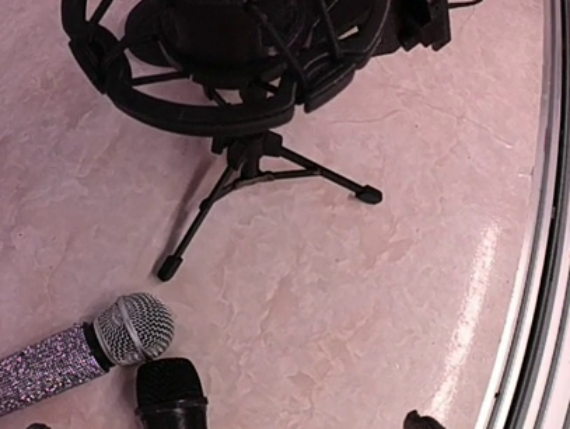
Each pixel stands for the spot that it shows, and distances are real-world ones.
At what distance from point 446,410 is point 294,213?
7.91 inches

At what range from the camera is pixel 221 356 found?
356 mm

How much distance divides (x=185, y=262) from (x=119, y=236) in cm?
6.0

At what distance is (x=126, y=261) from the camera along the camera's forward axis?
381 millimetres

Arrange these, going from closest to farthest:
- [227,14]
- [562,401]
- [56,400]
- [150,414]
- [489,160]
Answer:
1. [227,14]
2. [150,414]
3. [56,400]
4. [562,401]
5. [489,160]

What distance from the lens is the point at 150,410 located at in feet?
0.96

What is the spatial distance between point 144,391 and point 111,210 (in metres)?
0.16

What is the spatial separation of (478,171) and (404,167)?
0.247 ft

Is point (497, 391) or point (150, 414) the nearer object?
point (150, 414)

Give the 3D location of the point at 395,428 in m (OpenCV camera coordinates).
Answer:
(0.086, 0.159, 0.343)

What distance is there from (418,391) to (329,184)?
0.612 feet

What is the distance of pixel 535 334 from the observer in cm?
38.4

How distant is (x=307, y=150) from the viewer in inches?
17.22

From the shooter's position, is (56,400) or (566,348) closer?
(56,400)

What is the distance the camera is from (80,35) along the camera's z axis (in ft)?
0.42

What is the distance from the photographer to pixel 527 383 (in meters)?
0.36

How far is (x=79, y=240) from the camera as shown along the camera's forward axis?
15.13 inches

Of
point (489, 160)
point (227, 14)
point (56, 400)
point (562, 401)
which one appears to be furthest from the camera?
point (489, 160)

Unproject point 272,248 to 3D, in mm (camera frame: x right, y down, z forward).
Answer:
(-10, 27, 395)

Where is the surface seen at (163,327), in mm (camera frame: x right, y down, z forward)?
(-83, 78, 327)

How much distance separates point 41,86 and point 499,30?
1.721 ft

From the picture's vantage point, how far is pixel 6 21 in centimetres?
48.8

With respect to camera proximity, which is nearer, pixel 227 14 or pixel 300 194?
pixel 227 14
